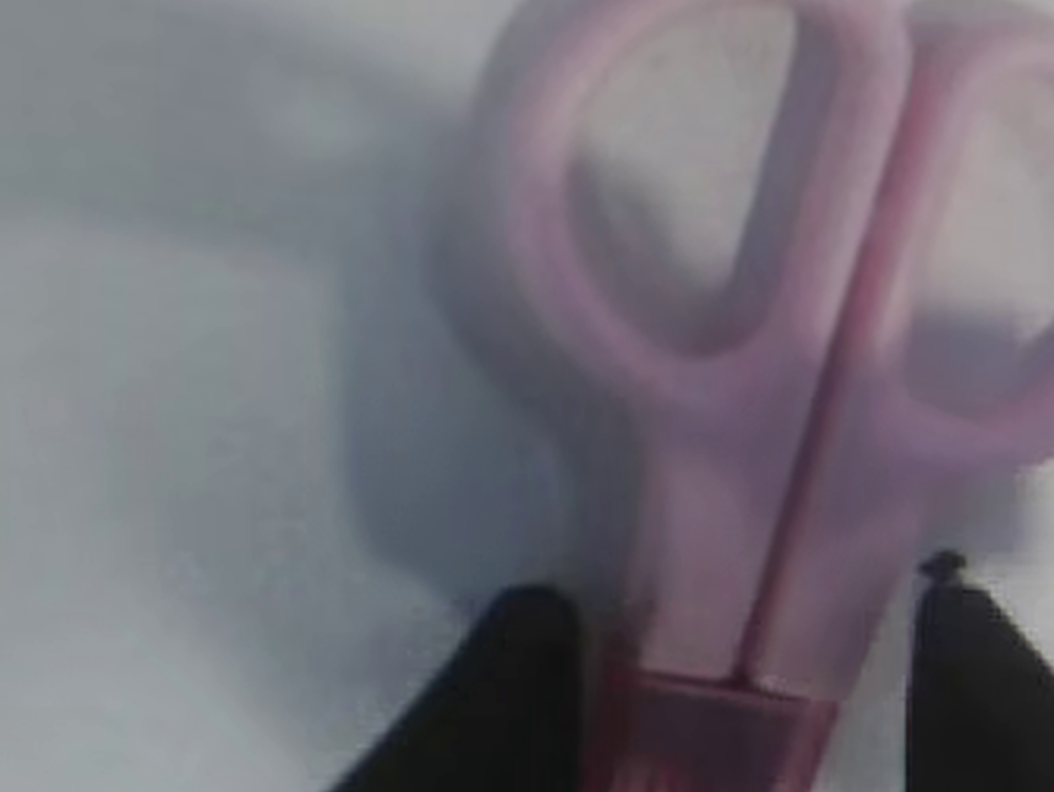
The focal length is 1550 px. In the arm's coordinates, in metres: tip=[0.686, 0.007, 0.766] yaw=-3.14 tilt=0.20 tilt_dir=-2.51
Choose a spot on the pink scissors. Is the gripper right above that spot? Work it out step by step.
Pink scissors: at (803, 377)
Going straight down, the gripper lands at: (741, 705)
Error right in the picture ≈ 0.005 m
Error up in the picture ≈ 0.026 m
Picture right, in the arm's axes = (cos(yaw), sin(yaw)) = (cos(-3.14), sin(-3.14)) = (-1.000, -0.002)
Picture up, in the arm's axes = (-sin(yaw), cos(yaw)) = (0.002, -1.000)
Move = error right × picture right + error up × picture up = 0.005 × (-1.000, -0.002) + 0.026 × (0.002, -1.000) = (-0.005, -0.026) m
New position = tip + move = (0.686, 0.007) + (-0.005, -0.026) = (0.681, -0.019) m
Length of the move = √((-0.005)² + (-0.026)²) = 0.026 m
Lined up (within 0.02 m)? 0.026 ≥ 0.02, so no
